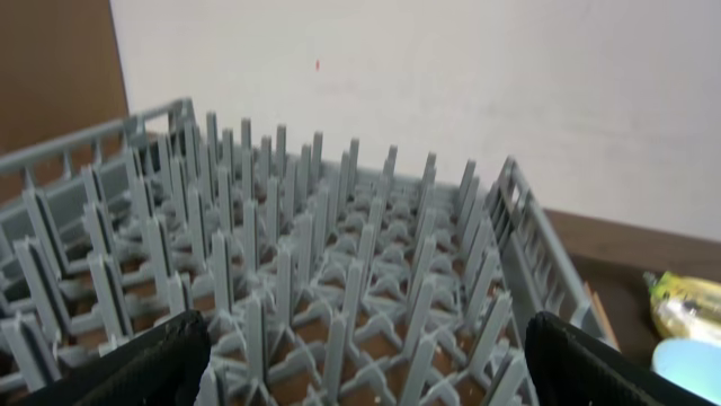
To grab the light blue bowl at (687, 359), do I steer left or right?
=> Right
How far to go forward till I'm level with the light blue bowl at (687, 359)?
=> Around 14.1 cm
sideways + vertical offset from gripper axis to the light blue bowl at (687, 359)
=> 26.7 cm to the right / 17.3 cm down
